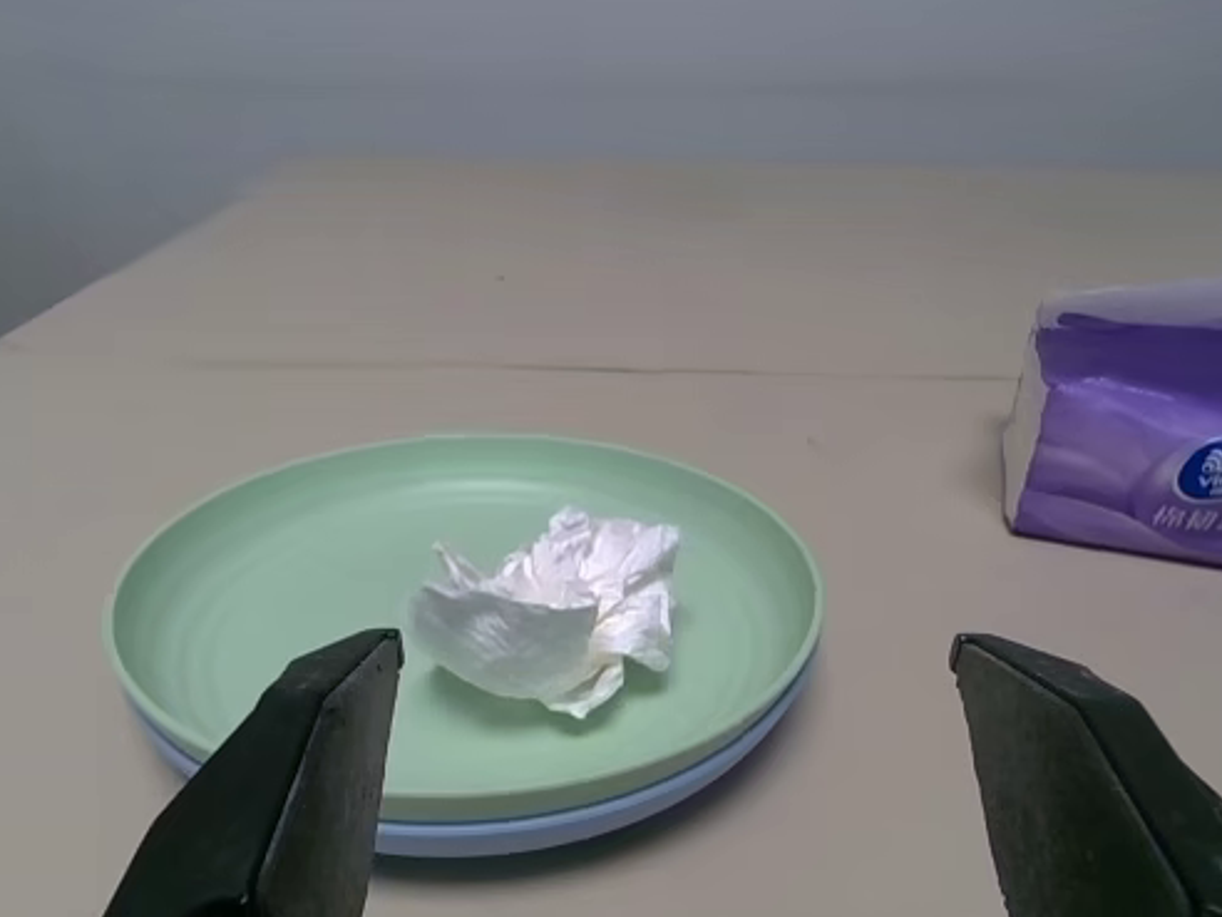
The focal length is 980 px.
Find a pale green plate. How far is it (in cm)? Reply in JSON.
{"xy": [311, 580], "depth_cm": 29.7}
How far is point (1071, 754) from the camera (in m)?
0.09
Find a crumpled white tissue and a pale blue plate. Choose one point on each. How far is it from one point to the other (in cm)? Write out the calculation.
Crumpled white tissue: pixel (545, 610), depth: about 22.4 cm
Pale blue plate: pixel (535, 823), depth: about 20.3 cm
Difference across the image: about 4.3 cm
Depth difference = 22.4 - 20.3 = 2.1 cm
Distance = sqrt(difference across the image^2 + depth difference^2) = sqrt(4.3^2 + 2.1^2) = 4.8 cm
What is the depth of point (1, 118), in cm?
137.0
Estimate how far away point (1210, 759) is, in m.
0.25
